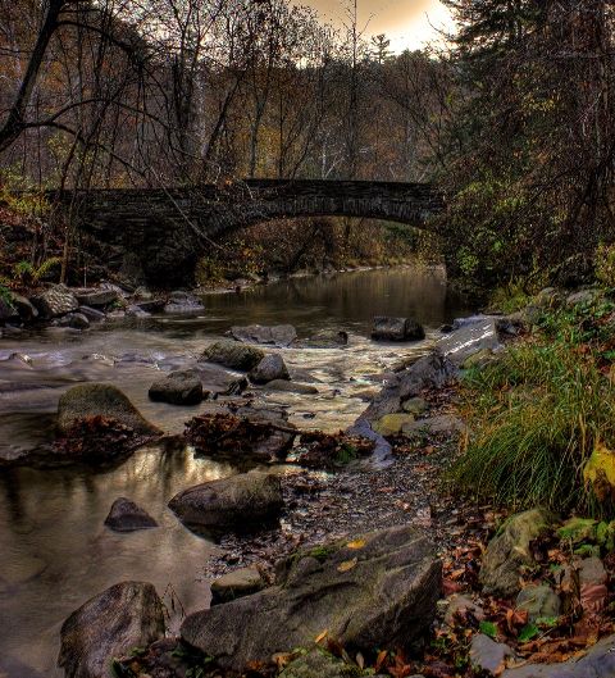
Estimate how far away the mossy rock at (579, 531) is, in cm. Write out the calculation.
Edges: (557, 531), (596, 531)
True size ≈ 20.2 cm
Size in the image = 596 - 557 = 39 px
Focal length ≈ 680 px
Depth = focal length * true size / size in the image = 680 * 20.2 / 39 = 352.2 cm
